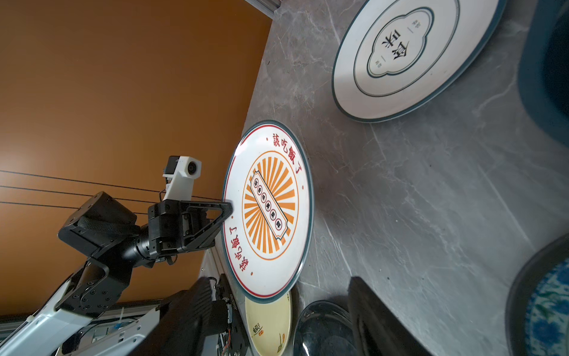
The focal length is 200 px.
Prompt: the spot at pixel (88, 88) or the spot at pixel (474, 96) nearer to camera
Tell me briefly.
Response: The spot at pixel (474, 96), it seems.

Prompt: Does the spot at pixel (131, 149) or the spot at pixel (456, 230) sit farther from the camera? Tell me briefly.
Response: the spot at pixel (131, 149)

Prompt: Along the viewing direction, how far away is the spot at pixel (368, 341), in inches? No need to be exact. Tell me briefly.
Response: Estimated at 3 in.

Prompt: Does the spot at pixel (49, 204) appear closer to the camera than the spot at pixel (399, 202) in this picture? True or false?
Response: false

Prompt: Can you estimate how far the spot at pixel (49, 204) is from the spot at pixel (456, 230), in inches? No need to be exact. Tell me briefly.
Response: Roughly 32 in.

